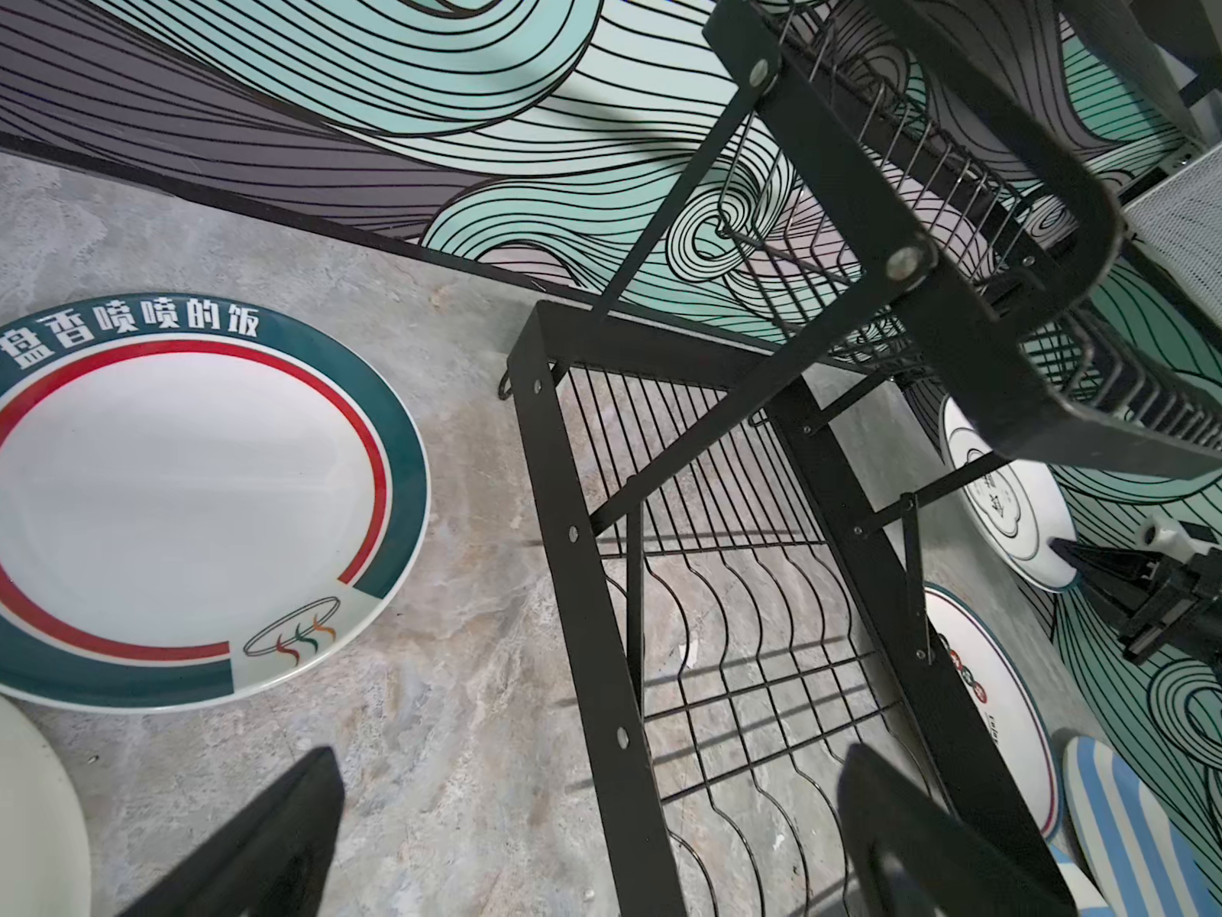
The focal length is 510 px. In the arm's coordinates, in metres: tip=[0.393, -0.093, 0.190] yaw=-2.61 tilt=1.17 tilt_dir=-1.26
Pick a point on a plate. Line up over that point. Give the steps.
Plate: pixel (150, 475)
Where the gripper would land: (404, 830)
Gap right in the picture ≈ -0.143 m
Gap up in the picture ≈ 0.125 m
Picture right, in the arm's axes = (cos(yaw), sin(yaw)) = (cos(-2.61), sin(-2.61)) = (-0.862, -0.507)
Picture up, in the arm's axes = (-sin(yaw), cos(yaw)) = (0.507, -0.862)
Move = gap right * picture right + gap up * picture up = -0.143 * (-0.862, -0.507) + 0.125 * (0.507, -0.862) = (0.187, -0.035) m
Goal = tip + move = (0.393, -0.093) + (0.187, -0.035) = (0.580, -0.128) m
Length of the move = sqrt(0.187^2 + (-0.035)^2) = 0.190 m
Lined up before the move (within 0.02 m)? 0.190 >= 0.02, so no
